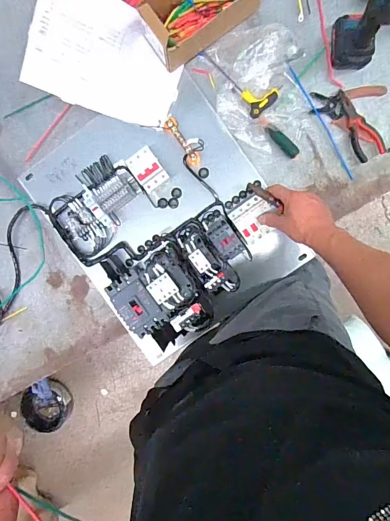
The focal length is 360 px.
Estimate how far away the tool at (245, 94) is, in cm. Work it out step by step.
Opposite edges: (204, 52), (258, 118)
Real span parallel to the image plane ~ 17.3 cm
Span in the image = sqrt((258 - 204)**2 + (118 - 52)**2) = 85 px
Depth = focal length * real span / span in the image = 360 * 17.3 / 85 = 73.3 cm
